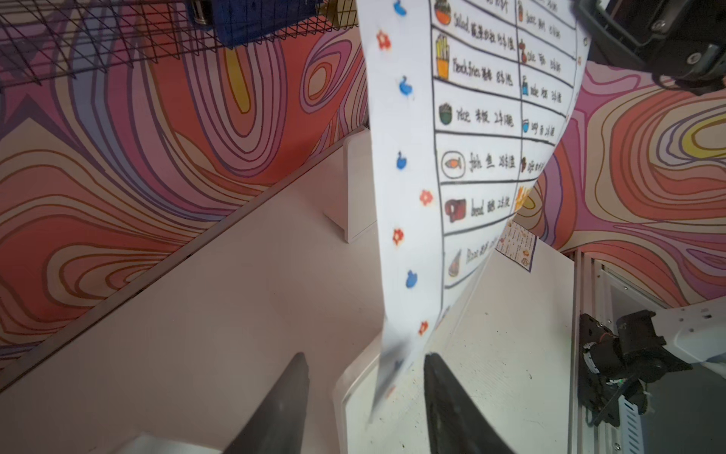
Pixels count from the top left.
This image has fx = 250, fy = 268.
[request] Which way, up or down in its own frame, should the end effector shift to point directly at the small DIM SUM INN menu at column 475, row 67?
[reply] up
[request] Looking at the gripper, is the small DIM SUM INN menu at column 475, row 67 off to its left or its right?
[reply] right
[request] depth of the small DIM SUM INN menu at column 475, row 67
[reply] 11.0 centimeters
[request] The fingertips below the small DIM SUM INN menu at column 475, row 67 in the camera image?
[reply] yes
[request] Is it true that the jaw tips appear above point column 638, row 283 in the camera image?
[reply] no
